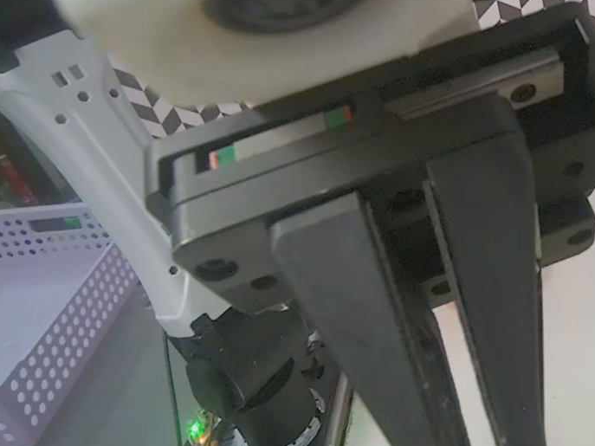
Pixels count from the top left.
### Roughly how much farther back than pixel (505, 415) is pixel (54, 245)? Round it.
Approx. 0.84 m

### Between pixel (210, 203) and pixel (54, 245), what's the distance? Round it.
Approx. 0.88 m

### How far are pixel (303, 156) and pixel (501, 287) from each other? Round it.
Approx. 0.05 m

### How far off is pixel (487, 322) from pixel (505, 415)? Round it.
Approx. 0.02 m

### Tell me if pixel (404, 365) is nearer to the camera than 0.08 m. Return a boolean.
False

### Estimate depth: pixel (303, 156). Round it.
Approx. 0.12 m

